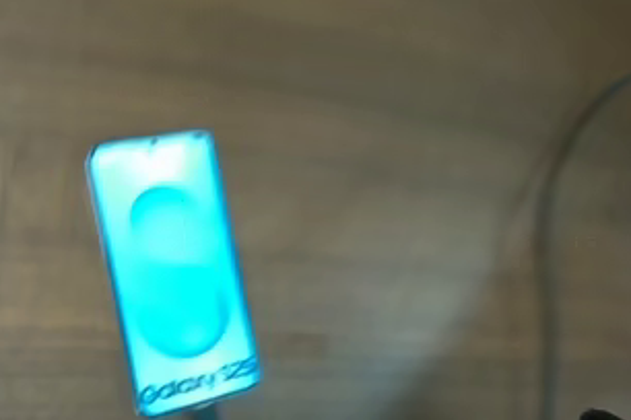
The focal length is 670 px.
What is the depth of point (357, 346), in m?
0.41
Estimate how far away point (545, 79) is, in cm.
49.5
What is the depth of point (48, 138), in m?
0.35
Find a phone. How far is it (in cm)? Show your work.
Location: (153, 176)
Endpoints: (145, 138), (202, 404)
Span in pixels = √((202 - 145)² + (404 - 138)²) = 272 px
Actual span ≈ 14.6 cm
Distance = focal length × actual span / span in pixels = 670 × 14.6 / 272 = 36.0 cm
